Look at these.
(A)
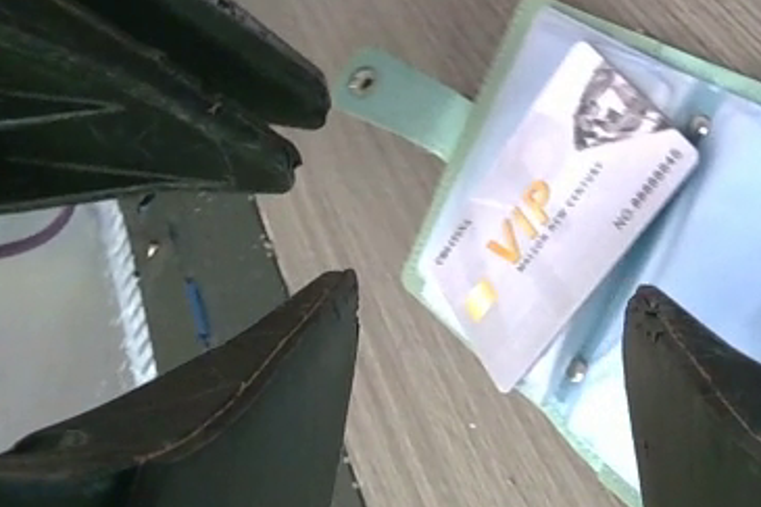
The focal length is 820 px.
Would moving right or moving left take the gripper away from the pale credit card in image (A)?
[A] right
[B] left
B
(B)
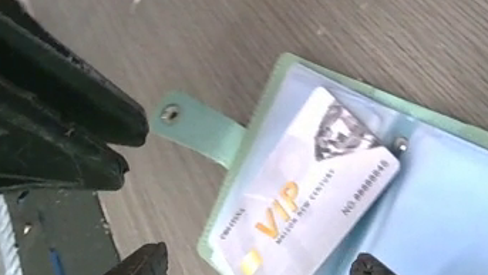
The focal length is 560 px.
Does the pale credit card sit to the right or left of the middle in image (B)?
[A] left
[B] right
B
